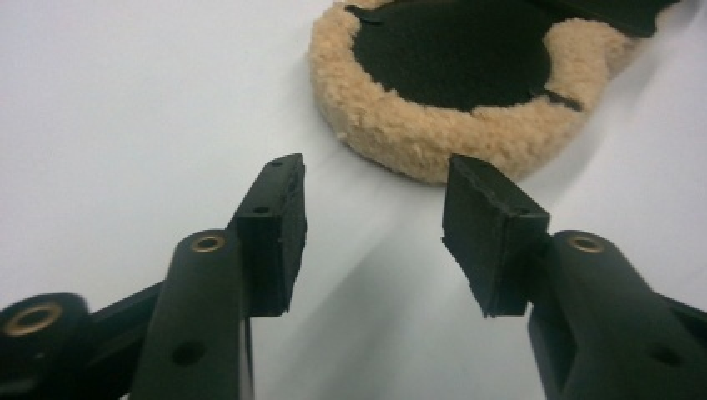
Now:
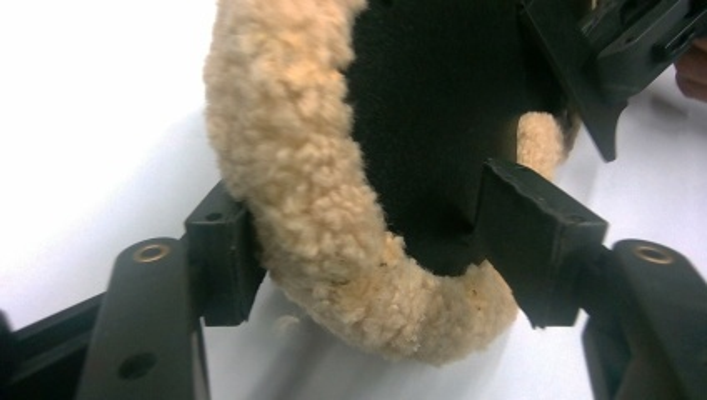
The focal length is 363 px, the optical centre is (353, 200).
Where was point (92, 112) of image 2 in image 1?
[241, 71]
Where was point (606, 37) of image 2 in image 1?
out of view
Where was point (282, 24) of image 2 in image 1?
out of view
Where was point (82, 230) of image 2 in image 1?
[243, 138]
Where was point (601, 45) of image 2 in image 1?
out of view
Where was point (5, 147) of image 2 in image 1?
[194, 94]
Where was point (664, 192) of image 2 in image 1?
out of view
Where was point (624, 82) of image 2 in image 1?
out of view
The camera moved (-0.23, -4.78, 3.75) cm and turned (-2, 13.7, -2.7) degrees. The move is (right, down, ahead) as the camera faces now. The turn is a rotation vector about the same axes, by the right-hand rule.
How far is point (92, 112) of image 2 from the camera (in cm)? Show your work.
Same point in image 1: (241, 71)
Lens distortion: small
Corrected for the turn = (241, 71) rotated by (2, -13.7, 2.7) degrees = (141, 33)
Shift in y = 33 - 112 = -79 px
Pixels from centre = 33 - 200 = -167 px
Depth = (focal length · move down - pixels from centre · move ahead) / shift = (363 · (-4.78) - (-167) · 3.75) / (-79) = (-1735.14 - (-626.25)) / (-79) = -1108.89 / (-79) = 14.0 cm
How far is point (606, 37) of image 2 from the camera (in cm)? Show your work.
Same point in image 1: out of view, so can't triangulate
Estimated depth ≈ 18.1 cm
